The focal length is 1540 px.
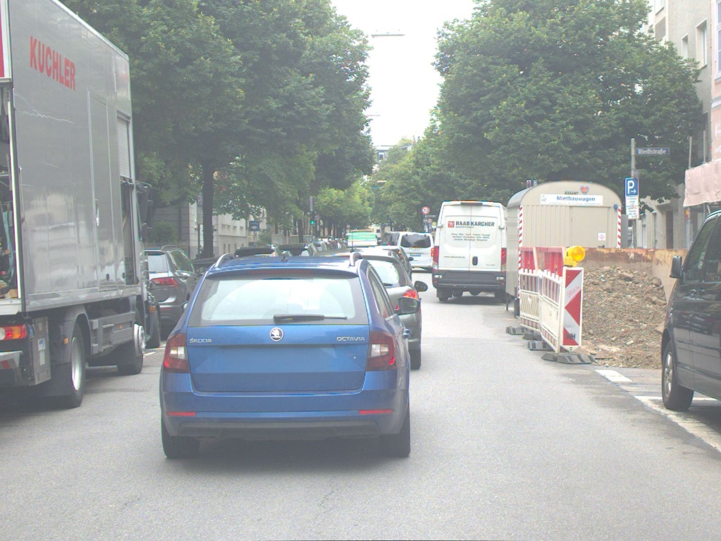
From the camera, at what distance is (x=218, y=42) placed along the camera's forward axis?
29.5 metres

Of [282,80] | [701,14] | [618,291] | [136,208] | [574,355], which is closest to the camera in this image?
[136,208]

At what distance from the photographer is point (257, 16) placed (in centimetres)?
3076

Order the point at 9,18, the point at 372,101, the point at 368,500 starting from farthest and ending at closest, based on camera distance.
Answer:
the point at 372,101, the point at 9,18, the point at 368,500

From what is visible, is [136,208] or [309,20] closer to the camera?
[136,208]

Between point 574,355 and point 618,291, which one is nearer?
point 574,355

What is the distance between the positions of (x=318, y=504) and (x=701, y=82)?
38533 millimetres

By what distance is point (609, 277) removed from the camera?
23.6 meters

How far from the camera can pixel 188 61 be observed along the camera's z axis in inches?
1131

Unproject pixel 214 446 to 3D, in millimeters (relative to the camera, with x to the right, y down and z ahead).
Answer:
(-969, 1159, 10295)

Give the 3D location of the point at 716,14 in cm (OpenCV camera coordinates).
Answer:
(1105, -790, 4773)

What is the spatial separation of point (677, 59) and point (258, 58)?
767 inches

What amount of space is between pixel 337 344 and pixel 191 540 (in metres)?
2.25

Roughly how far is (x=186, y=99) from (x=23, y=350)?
57.6 feet

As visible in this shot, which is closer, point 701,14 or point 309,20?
point 309,20

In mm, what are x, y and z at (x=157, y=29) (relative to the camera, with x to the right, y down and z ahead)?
(-3803, -4484, 28899)

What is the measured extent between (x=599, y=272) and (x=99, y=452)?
45.2 feet

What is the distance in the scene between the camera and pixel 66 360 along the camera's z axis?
570 inches

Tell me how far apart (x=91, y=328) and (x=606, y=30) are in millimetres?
32604

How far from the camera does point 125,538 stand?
8127 millimetres

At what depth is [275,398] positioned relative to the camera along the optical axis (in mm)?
9953

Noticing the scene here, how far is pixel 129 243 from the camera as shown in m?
17.0

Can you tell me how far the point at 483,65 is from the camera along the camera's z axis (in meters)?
46.2
